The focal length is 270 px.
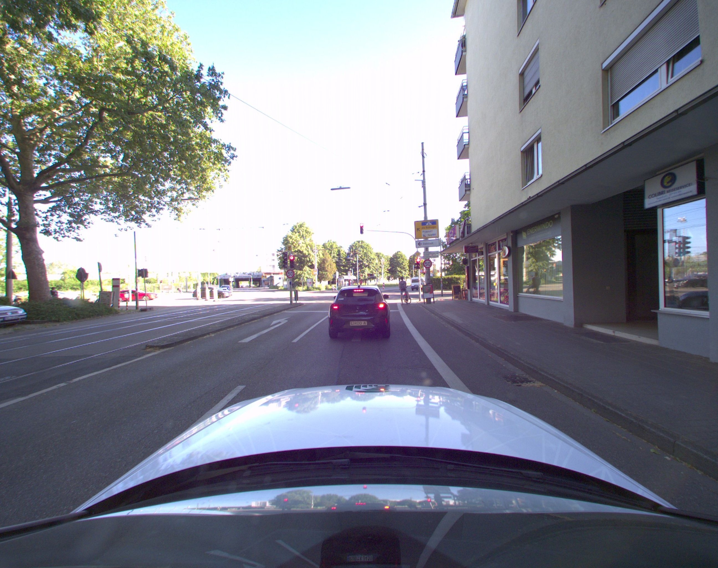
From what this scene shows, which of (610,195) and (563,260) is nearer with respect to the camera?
(610,195)

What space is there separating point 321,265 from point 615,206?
59526mm

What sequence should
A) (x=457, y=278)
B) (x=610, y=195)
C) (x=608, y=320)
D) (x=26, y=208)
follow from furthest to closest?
(x=457, y=278) > (x=26, y=208) > (x=608, y=320) > (x=610, y=195)

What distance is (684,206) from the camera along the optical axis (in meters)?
4.87

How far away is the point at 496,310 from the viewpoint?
11.1 metres

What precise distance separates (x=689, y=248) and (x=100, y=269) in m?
24.1

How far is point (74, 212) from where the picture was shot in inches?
659

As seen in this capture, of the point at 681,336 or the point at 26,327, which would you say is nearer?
the point at 681,336

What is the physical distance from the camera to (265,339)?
24.1 ft

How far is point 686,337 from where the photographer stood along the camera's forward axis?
14.7 feet

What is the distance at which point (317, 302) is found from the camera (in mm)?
20468

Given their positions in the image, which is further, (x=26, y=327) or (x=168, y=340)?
(x=26, y=327)

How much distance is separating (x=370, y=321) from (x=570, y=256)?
556 cm

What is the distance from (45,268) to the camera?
1465 centimetres

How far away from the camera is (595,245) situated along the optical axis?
7009mm

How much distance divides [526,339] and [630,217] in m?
4.56

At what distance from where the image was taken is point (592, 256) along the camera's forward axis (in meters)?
7.00

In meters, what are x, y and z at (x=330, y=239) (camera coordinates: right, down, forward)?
(-9.69, -12.13, 77.09)

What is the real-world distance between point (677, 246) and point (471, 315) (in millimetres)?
5908

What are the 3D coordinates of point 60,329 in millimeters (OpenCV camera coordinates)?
(-11775, 1813, 10424)

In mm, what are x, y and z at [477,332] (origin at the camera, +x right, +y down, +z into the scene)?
(3064, 1325, 7239)

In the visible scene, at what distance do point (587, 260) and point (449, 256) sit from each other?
34.4 metres

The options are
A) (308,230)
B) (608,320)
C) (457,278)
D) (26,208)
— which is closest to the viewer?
(608,320)
